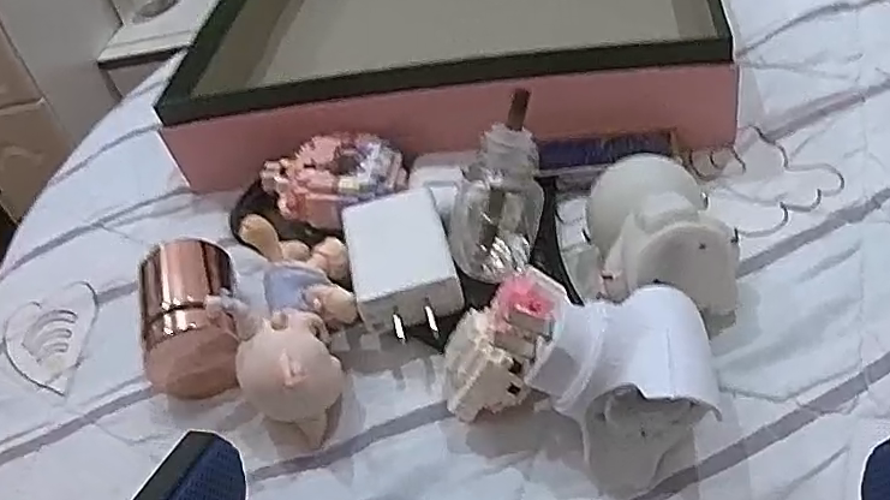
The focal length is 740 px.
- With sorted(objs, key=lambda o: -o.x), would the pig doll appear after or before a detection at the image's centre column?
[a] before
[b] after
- [b]
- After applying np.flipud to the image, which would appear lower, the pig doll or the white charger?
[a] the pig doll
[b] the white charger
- [b]
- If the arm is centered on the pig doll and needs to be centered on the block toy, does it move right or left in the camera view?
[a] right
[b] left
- [a]
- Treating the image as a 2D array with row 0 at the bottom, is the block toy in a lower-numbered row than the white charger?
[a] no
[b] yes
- [b]
